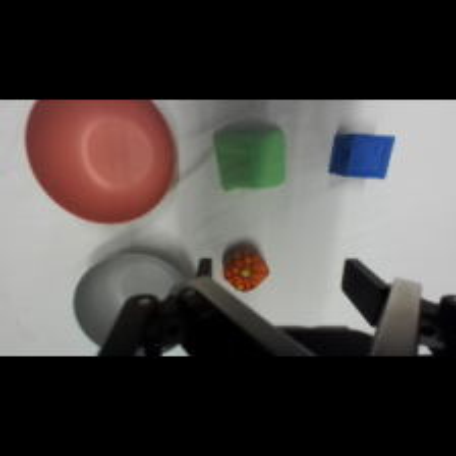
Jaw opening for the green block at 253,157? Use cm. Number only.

9.4

